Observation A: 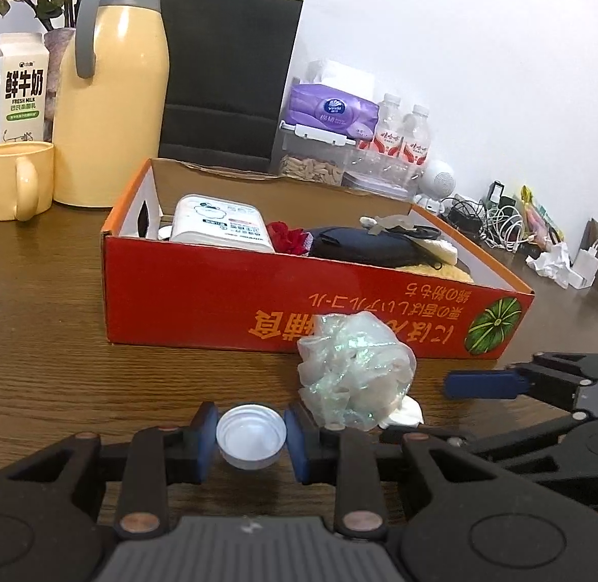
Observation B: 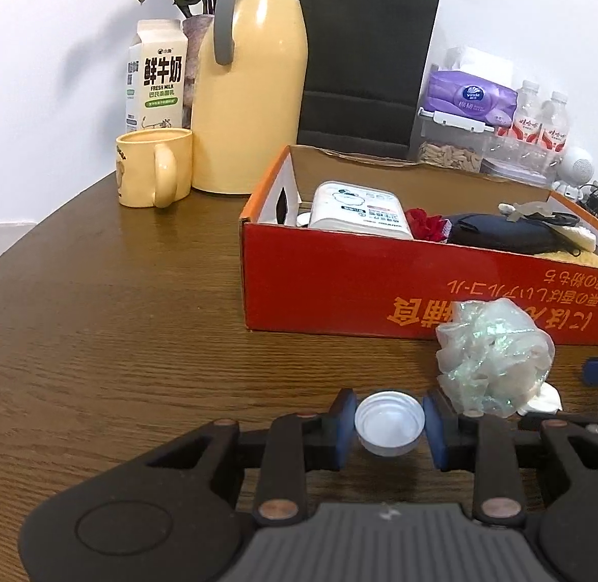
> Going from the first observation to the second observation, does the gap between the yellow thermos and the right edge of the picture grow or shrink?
shrink
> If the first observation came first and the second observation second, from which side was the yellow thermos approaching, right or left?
left
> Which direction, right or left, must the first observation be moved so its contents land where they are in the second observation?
right
